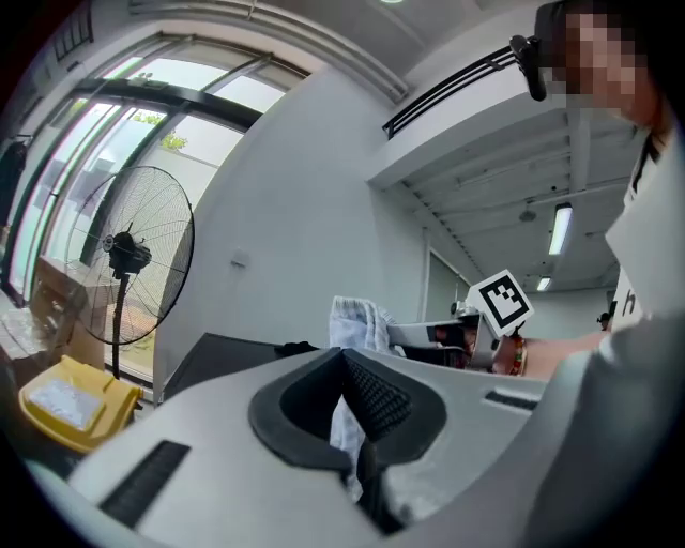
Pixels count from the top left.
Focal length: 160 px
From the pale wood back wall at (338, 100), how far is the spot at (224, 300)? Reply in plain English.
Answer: This image doesn't seem to have a pale wood back wall in it.
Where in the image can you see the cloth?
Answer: (359, 320)
